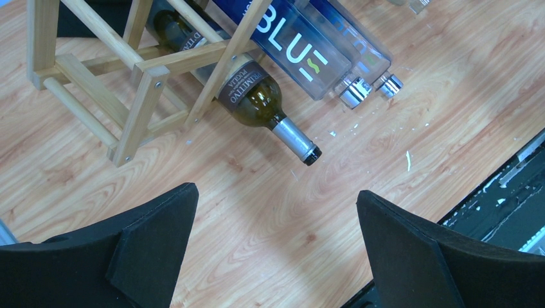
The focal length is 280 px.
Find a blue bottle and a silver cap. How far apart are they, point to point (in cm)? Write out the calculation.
Blue bottle: pixel (309, 34), depth ≈ 28.5 cm
Silver cap: pixel (358, 90), depth ≈ 30.3 cm
Difference across the image ≈ 7.7 cm
Depth difference = 30.3 - 28.5 = 1.8 cm
Distance = sqrt(difference across the image^2 + depth difference^2) = sqrt(7.7^2 + 1.8^2) = 7.9 cm
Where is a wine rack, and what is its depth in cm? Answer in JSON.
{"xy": [55, 70], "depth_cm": 27.9}
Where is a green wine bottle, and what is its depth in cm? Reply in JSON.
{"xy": [249, 95], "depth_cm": 33.9}
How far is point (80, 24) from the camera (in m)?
0.420
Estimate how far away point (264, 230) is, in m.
0.439
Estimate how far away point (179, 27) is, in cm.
34.0
